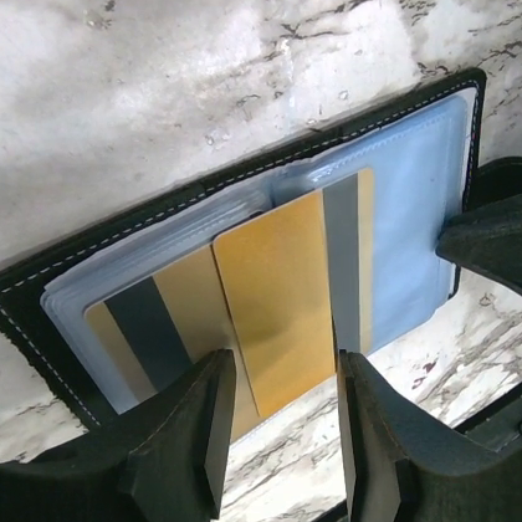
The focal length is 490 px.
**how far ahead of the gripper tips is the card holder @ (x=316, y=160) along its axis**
About 36 millimeters.

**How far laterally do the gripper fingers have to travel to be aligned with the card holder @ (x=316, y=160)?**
Around 9 millimeters right.

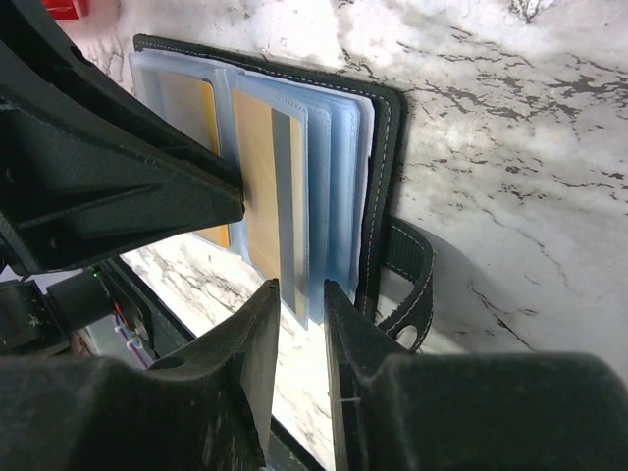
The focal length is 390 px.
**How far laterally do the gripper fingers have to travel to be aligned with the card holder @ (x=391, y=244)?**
Around 32 millimeters right.

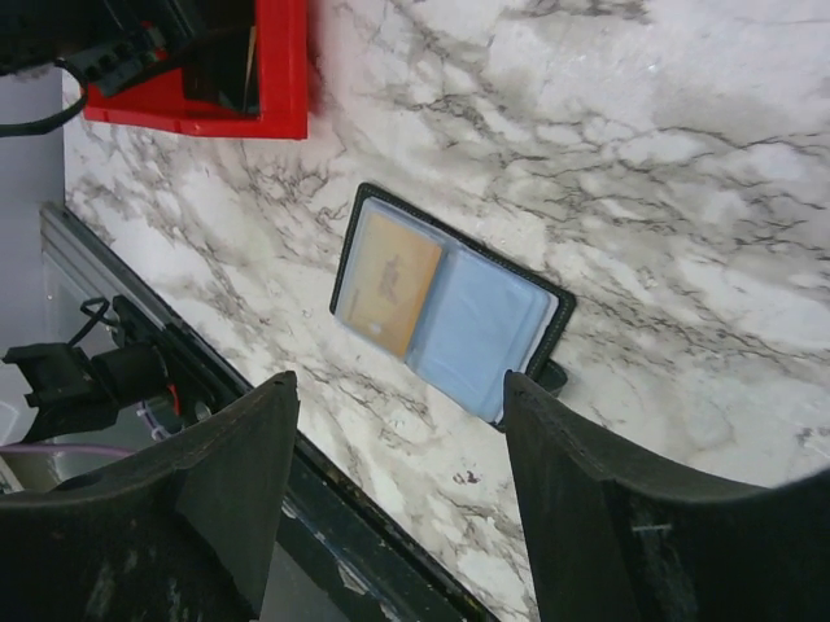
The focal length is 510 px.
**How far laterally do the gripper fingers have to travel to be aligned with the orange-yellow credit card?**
Around 8 millimeters left.

